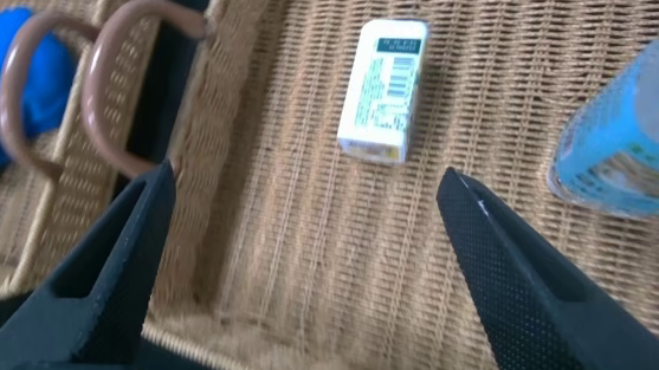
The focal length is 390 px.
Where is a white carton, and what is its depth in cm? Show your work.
Position in the image: (381, 93)
Edge pixels: (349, 82), (415, 94)
Apparent size = sqrt((415 - 349)**2 + (94 - 82)**2) = 67 px
Physical size ~ 4.1 cm
Depth = focal length * physical size / apparent size = 390 * 4.1 / 67 = 23.9 cm
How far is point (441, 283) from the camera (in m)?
0.246
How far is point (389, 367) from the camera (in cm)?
24.5
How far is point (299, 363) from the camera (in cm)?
23.8
